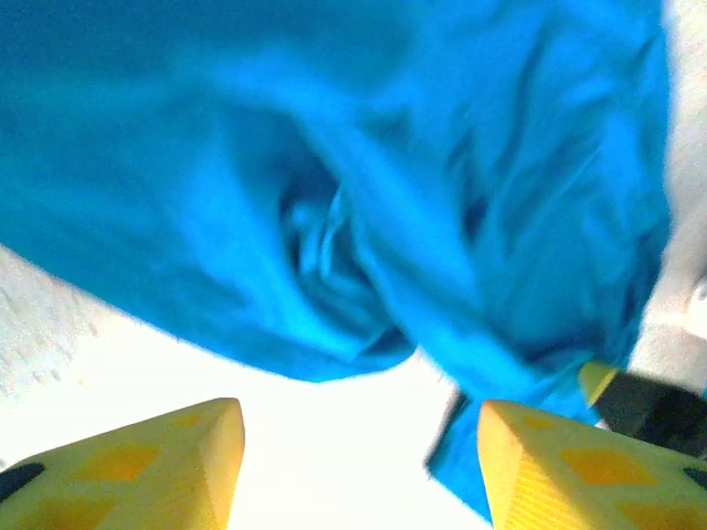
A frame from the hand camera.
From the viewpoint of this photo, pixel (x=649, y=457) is 6.5 centimetres away.
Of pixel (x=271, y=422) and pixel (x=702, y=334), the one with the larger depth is pixel (x=702, y=334).
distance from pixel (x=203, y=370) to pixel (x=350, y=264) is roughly 9.0 centimetres
